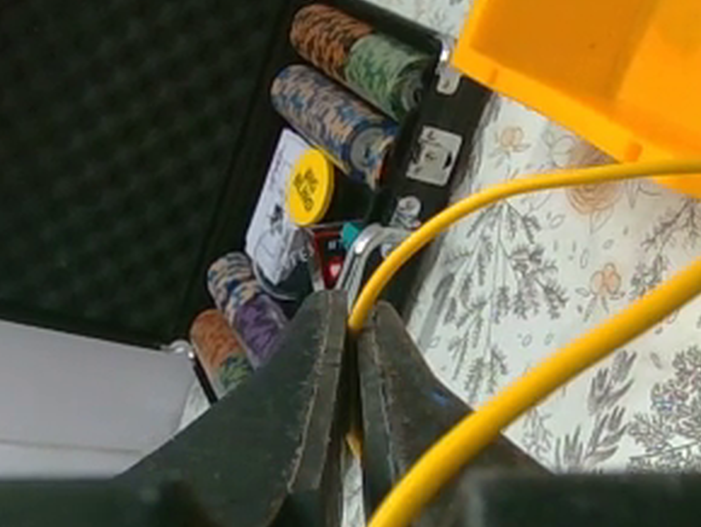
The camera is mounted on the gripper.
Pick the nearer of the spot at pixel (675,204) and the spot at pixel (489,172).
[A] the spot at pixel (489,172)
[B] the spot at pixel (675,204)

B

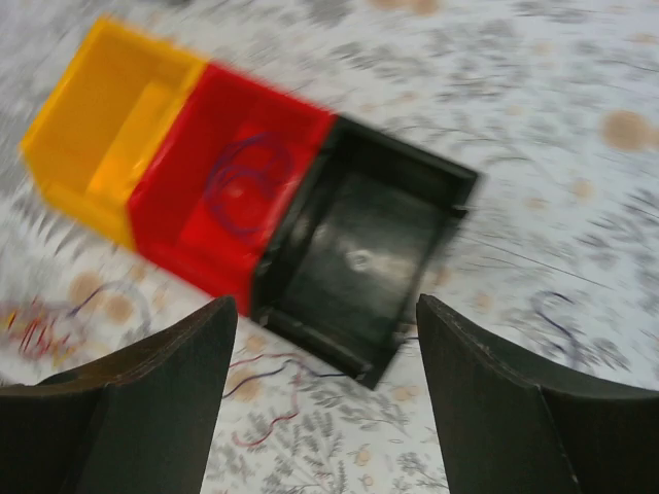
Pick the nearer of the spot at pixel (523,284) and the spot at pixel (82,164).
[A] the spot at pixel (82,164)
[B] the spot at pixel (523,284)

B

